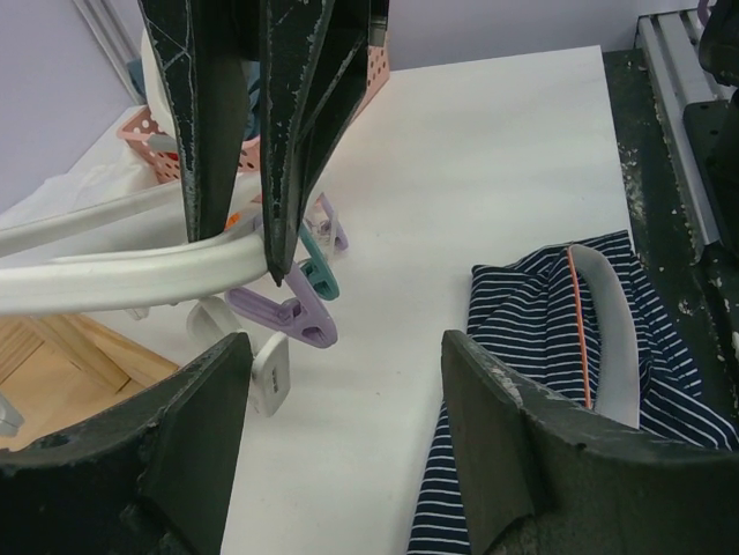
**Tell me the distance between the camera and the spot at pixel (353, 185).
a: 132 mm b: 516 mm c: 261 mm**
b

**How far back from the lens is the spot at pixel (224, 154)?
a: 71 mm b: 151 mm c: 318 mm d: 669 mm**
b

**Next, the distance between the spot at pixel (13, 304) and the spot at pixel (224, 154).
a: 70 mm b: 33 mm c: 15 mm d: 149 mm**
a

**How far off is the spot at pixel (71, 142) from the spot at pixel (297, 172)?
a: 3010 mm b: 713 mm c: 1465 mm d: 347 mm**
b

